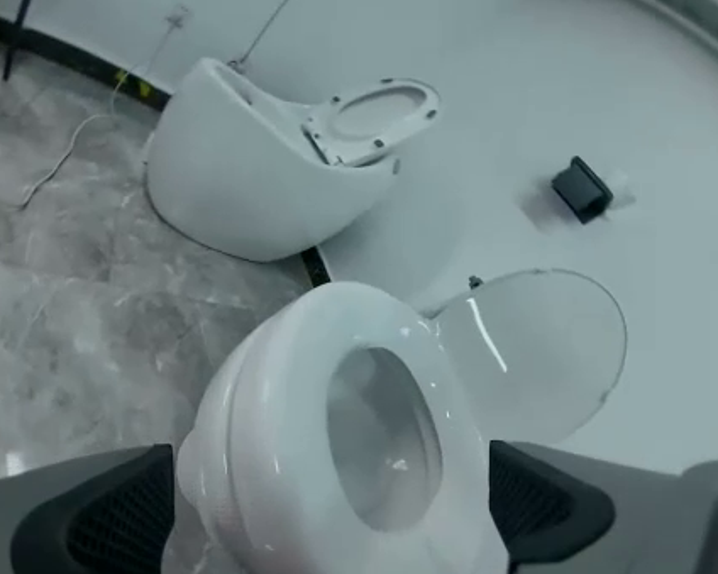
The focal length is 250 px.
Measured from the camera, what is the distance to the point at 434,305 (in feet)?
2.915

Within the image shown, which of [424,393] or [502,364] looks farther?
[502,364]

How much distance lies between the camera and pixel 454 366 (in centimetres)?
49.2

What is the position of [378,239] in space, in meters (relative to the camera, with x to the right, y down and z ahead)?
(0.081, -0.197, 1.062)

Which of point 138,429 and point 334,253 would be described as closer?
point 138,429

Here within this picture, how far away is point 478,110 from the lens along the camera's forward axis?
976mm

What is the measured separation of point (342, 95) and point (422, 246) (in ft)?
2.028

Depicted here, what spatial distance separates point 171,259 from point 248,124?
1.272ft

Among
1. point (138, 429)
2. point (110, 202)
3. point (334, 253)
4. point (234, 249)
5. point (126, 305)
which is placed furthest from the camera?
point (334, 253)

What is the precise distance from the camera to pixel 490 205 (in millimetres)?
877

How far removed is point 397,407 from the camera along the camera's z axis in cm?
42.2

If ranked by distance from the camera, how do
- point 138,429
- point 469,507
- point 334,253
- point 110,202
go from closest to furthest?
point 469,507 < point 138,429 < point 110,202 < point 334,253

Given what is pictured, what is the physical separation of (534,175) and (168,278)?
1.200m

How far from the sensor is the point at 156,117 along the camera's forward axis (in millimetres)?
820

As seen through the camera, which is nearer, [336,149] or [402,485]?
[402,485]

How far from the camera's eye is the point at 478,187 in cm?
91.2

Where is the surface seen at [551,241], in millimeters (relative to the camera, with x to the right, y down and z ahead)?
(632, -163, 752)

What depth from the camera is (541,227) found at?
2.549 feet

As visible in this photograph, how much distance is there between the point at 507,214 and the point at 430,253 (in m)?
0.304

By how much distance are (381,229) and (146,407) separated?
979mm

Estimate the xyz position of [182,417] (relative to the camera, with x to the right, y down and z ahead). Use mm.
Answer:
(-346, 251, 391)

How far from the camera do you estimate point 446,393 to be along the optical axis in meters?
0.417

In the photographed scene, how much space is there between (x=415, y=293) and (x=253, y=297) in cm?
56.7
